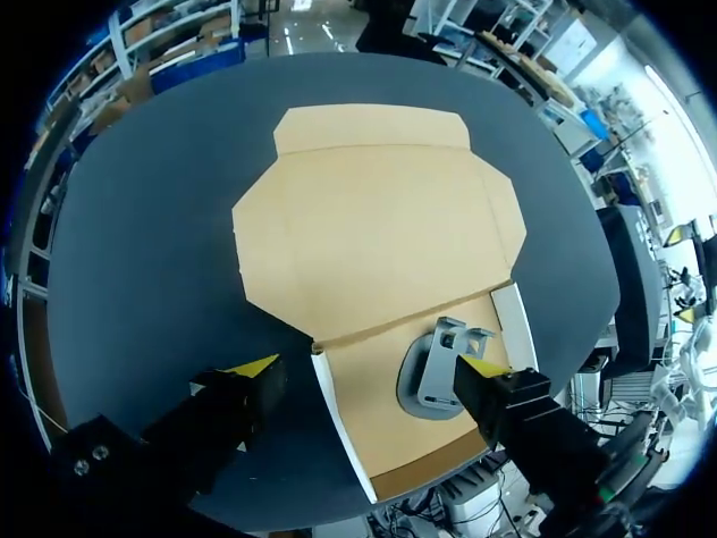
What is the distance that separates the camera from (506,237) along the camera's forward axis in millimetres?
210

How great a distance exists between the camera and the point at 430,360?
18.9cm

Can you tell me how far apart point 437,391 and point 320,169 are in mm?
208

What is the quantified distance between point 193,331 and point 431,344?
21.6 centimetres

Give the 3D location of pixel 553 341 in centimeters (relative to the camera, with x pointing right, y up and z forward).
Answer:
(27.0, -9.8, 24.0)

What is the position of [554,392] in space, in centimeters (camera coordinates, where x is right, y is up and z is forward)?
(27.7, -17.4, 22.0)

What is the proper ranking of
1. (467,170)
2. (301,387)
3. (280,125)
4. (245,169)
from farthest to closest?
(245,169) > (467,170) > (301,387) > (280,125)

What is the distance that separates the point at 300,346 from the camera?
192 millimetres

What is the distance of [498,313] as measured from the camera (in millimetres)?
229

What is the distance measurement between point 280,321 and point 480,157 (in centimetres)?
35.1

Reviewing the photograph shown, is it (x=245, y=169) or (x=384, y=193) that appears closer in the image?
(x=384, y=193)

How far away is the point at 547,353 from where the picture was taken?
0.23 metres

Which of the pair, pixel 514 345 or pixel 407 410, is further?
pixel 514 345

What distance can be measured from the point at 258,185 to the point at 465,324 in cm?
21.0

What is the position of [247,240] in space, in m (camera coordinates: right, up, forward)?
(-0.076, 0.020, 0.151)

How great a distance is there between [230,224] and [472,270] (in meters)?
0.23

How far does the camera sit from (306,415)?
0.575 ft

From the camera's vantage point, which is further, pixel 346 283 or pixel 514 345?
pixel 514 345

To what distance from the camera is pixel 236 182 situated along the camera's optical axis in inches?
8.82

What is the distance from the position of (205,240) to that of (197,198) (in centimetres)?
5.6

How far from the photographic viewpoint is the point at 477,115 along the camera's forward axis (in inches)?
13.59

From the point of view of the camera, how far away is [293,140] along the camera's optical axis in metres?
0.16

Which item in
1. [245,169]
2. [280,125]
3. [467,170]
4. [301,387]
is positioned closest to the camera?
[280,125]
